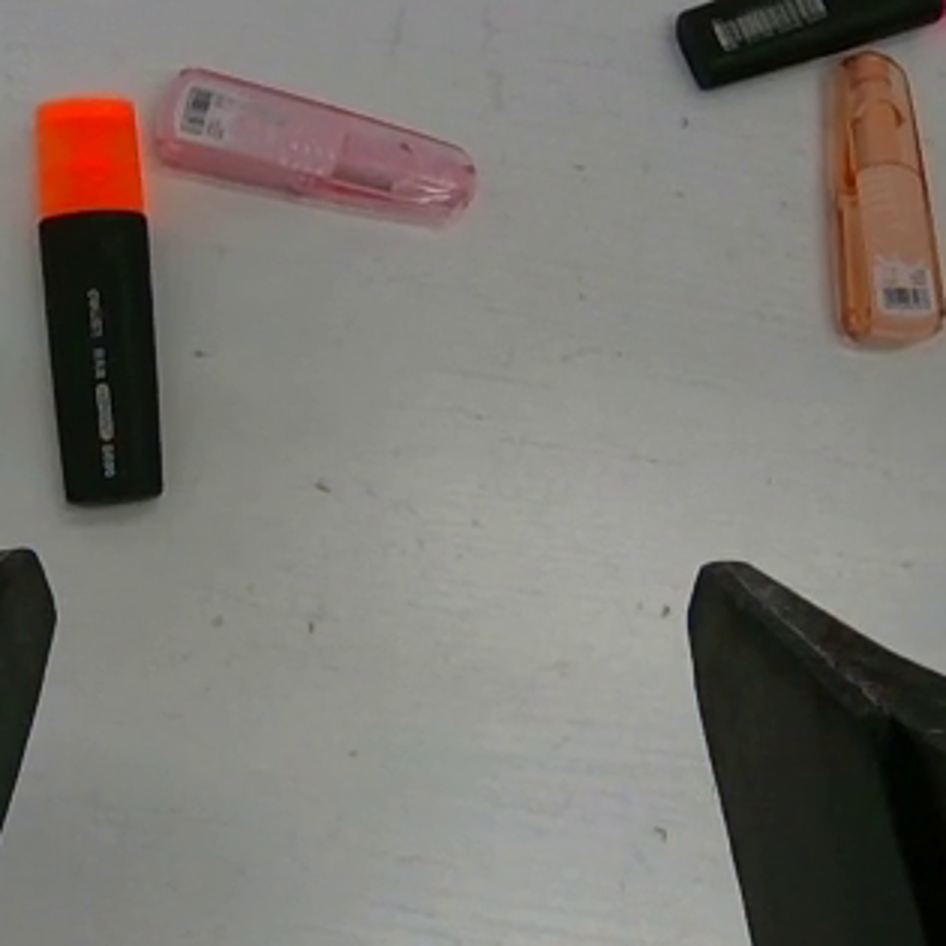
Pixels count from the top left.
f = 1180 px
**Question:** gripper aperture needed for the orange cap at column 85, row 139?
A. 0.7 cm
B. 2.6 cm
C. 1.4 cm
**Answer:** B

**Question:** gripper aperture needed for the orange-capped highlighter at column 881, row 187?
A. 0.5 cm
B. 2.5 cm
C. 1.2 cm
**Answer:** B

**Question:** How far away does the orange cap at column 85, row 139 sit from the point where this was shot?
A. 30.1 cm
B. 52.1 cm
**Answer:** A

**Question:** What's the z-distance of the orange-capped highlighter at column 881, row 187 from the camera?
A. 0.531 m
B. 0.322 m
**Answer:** B

